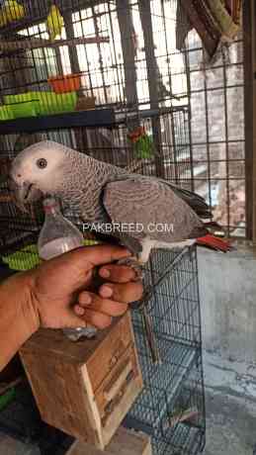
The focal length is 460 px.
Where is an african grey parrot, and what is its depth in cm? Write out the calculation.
Pixel: (113, 198)
Edges: (14, 160), (227, 245)
Apparent span = sqrt((227 - 14)**2 + (245 - 160)**2) = 229 px
Physical span ~ 30.0 cm
Distance = focal length * physical span / apparent span = 460 * 30.0 / 229 = 60.3 cm
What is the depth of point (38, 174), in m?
0.584
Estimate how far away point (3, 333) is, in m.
0.528
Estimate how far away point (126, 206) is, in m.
0.587
